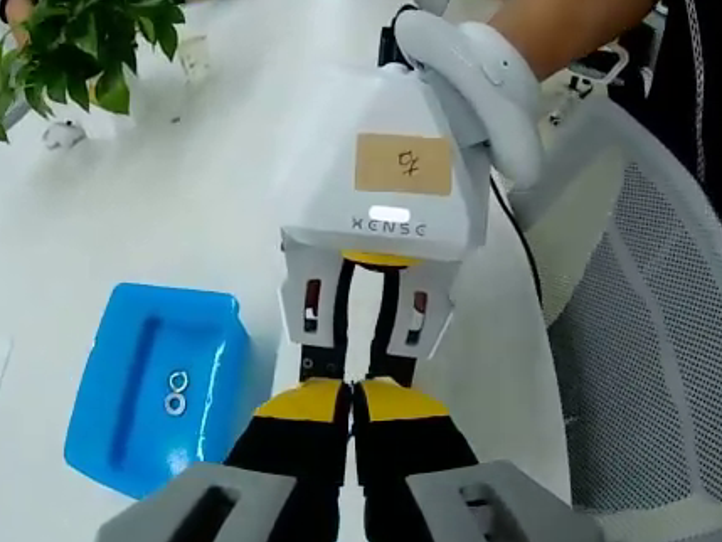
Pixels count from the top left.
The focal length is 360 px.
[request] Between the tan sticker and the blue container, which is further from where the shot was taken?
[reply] the blue container
